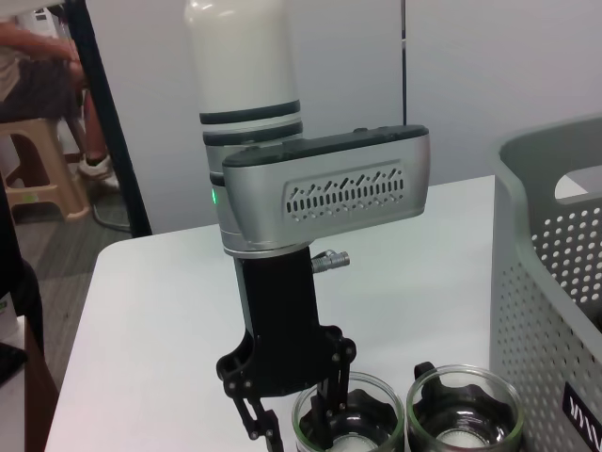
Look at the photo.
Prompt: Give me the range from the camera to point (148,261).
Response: 26.1 in.

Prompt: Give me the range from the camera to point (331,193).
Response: 11.2 in.

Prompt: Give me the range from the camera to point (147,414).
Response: 18.5 in.

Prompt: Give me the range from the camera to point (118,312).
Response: 23.2 in.

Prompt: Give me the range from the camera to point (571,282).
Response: 18.1 in.

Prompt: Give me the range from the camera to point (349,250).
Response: 25.2 in.

